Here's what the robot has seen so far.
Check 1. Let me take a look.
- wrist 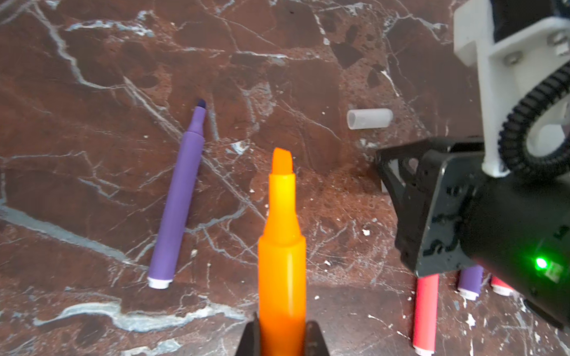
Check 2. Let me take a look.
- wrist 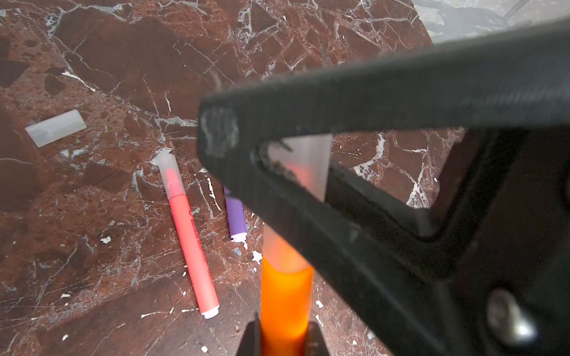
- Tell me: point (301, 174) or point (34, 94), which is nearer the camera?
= point (301, 174)
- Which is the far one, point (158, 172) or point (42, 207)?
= point (158, 172)
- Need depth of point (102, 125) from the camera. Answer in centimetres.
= 24.0
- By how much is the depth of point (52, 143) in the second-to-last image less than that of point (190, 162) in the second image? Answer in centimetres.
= 8.5
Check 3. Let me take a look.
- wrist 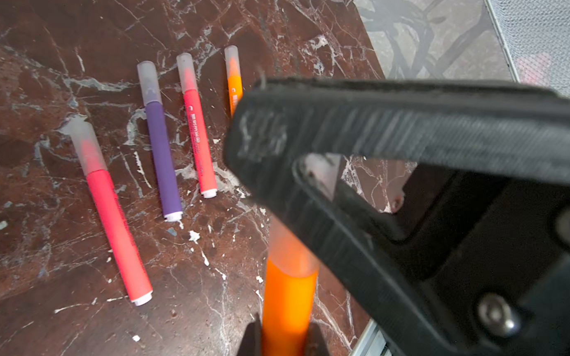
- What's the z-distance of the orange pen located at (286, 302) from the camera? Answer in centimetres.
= 7.4
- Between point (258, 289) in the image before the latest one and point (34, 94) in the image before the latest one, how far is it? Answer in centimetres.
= 24.3
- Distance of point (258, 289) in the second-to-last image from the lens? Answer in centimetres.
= 26.2
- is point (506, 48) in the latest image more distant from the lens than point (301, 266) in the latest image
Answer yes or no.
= yes
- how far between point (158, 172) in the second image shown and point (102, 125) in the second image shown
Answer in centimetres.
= 5.9
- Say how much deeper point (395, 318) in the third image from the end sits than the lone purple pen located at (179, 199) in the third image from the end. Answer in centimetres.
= 4.5
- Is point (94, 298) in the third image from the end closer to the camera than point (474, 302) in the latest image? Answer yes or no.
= no
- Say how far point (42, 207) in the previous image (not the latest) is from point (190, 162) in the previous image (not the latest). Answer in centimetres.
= 11.4
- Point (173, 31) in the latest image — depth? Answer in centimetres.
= 29.0
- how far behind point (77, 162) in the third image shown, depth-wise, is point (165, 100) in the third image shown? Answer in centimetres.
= 5.6
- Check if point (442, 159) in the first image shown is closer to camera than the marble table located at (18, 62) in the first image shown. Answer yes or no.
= yes
